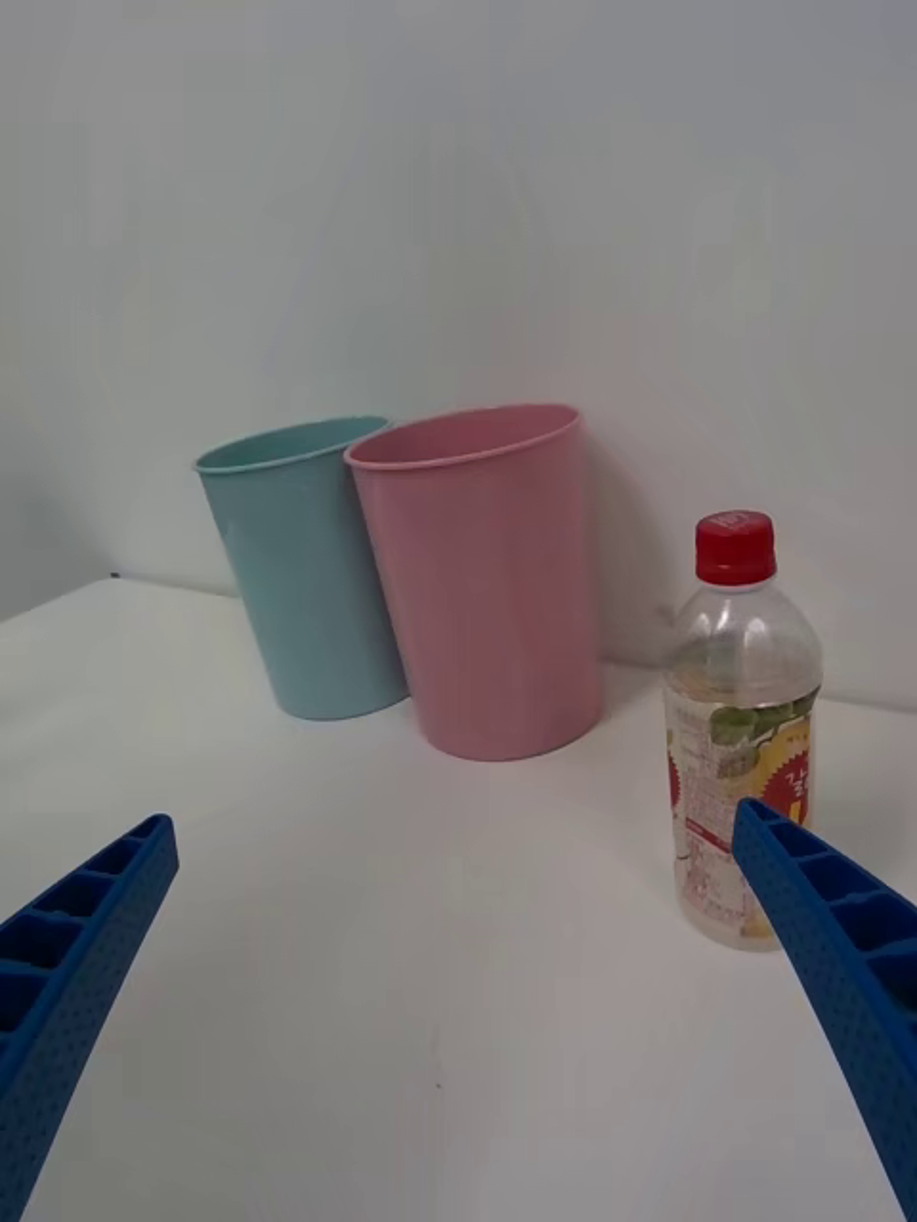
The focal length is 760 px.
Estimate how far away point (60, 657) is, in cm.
86.9
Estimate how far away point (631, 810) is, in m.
0.465
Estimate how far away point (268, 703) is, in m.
0.677
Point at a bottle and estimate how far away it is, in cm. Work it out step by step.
Position in the image: (738, 736)
Edge pixels: (666, 722), (810, 736)
Span in pixels = √((810 − 666)² + (736 − 722)²) = 145 px
Real span ≈ 6.0 cm
Depth = focal length × real span / span in pixels = 760 × 6.0 / 145 = 31.4 cm
